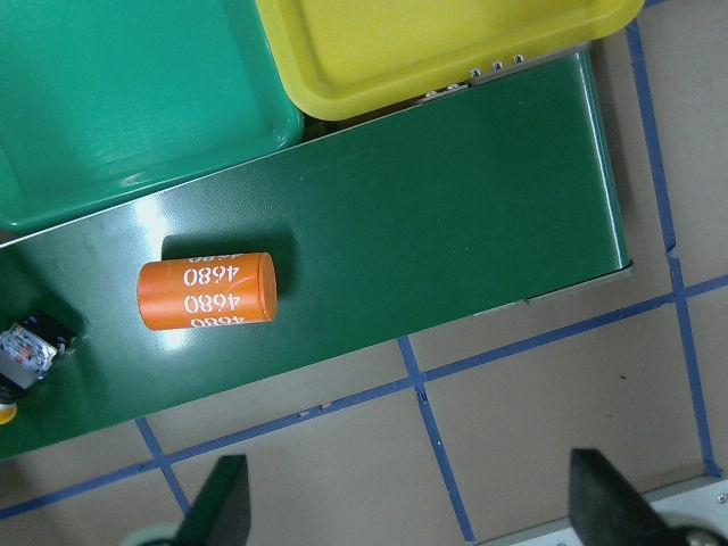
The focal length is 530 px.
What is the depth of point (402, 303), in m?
0.377
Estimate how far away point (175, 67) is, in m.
0.396
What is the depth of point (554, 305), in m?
0.459
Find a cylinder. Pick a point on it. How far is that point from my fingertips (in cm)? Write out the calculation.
Where the fingertips would meet: at (405, 463), depth ≈ 16.0 cm
Cylinder: at (211, 290), depth ≈ 34.7 cm
Ahead = object depth - fingertip depth = 34.7 - 16.0 = 18.7 cm
Right of the fingertips ≈ -11.3 cm
Down from the fingertips ≈ -4.6 cm
Straight-line distance = sqrt(ahead^2 + right^2 + down^2) = sqrt(18.7^2 + (-11.3)^2 + (-4.6)^2) = 22.3 cm
